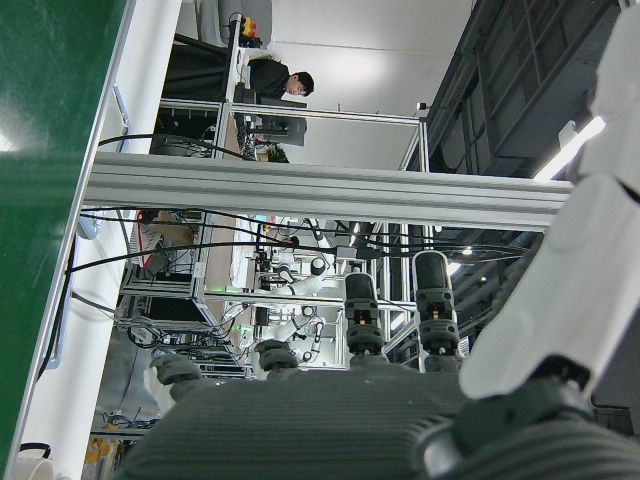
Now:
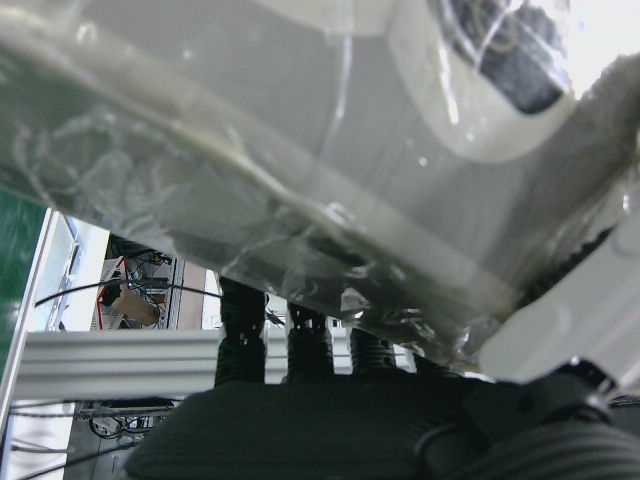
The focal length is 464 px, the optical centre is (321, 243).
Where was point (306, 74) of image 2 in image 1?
out of view
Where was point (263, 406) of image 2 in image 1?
moved
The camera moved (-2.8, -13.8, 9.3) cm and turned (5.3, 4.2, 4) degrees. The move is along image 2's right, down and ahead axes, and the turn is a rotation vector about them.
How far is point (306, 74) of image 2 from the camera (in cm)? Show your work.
Match in image 1: out of view, so can't triangulate
Depth ≈ 15.2 cm
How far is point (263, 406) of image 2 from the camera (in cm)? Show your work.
Match in image 1: it moved, so can't triangulate
Depth ≈ 13.8 cm
